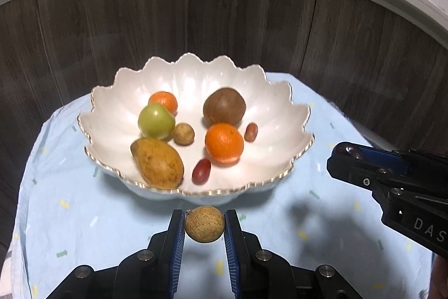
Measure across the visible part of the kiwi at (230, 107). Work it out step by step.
True size ≈ 5.8 cm
Opposite edges: (203, 106), (246, 108)
Size in pixels = √((246 - 203)² + (108 - 106)²) = 43 px
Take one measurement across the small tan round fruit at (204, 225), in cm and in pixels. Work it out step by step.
True size ≈ 2.1 cm
Opposite edges: (204, 206), (204, 243)
Size in pixels = 243 - 206 = 37 px
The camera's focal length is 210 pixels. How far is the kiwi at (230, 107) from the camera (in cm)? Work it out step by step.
Depth = focal length · true size / size in pixels = 210 · 5.8 / 43 = 28.3 cm
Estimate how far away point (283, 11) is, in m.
0.384
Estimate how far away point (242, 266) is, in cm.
7.1
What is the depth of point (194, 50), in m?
0.629
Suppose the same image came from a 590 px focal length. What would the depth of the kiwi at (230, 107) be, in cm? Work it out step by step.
Depth = focal length · true size / size in pixels = 590 · 5.8 / 43 = 79.6 cm
